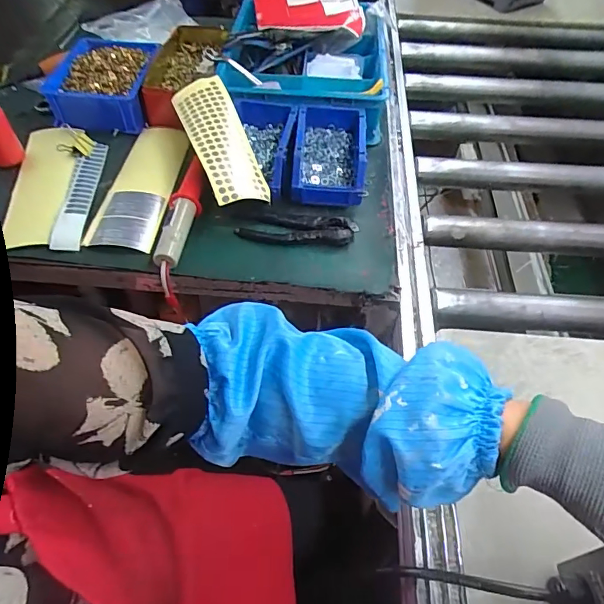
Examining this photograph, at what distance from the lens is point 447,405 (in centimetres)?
25.5

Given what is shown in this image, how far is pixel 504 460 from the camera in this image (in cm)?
25.4

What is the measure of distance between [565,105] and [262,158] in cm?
75.1

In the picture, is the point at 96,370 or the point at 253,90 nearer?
the point at 96,370

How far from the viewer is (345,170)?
710mm

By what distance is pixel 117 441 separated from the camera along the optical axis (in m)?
0.285

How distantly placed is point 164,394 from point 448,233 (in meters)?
0.567

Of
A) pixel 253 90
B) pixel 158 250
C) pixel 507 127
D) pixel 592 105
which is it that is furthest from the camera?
pixel 592 105

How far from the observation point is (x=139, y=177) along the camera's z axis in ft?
2.542

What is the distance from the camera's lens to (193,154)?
64.5 centimetres

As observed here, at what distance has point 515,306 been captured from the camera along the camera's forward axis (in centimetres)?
62.6

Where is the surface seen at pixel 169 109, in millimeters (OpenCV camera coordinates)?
(-210, -306, 740)

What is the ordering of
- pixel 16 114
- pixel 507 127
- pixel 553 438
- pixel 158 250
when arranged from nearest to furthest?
pixel 553 438
pixel 158 250
pixel 16 114
pixel 507 127

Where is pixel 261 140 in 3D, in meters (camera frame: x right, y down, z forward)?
(-0.064, -0.256, 0.738)

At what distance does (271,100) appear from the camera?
2.359 ft

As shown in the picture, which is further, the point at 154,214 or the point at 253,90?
the point at 253,90

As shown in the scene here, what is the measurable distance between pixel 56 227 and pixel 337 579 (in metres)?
0.799

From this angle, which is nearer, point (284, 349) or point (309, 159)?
point (284, 349)

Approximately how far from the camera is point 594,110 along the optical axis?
1.046m

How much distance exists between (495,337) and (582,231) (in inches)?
11.00

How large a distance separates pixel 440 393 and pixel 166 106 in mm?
665

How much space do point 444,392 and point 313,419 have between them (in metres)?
0.084

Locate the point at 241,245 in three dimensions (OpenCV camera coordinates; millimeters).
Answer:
(-82, -77, 629)
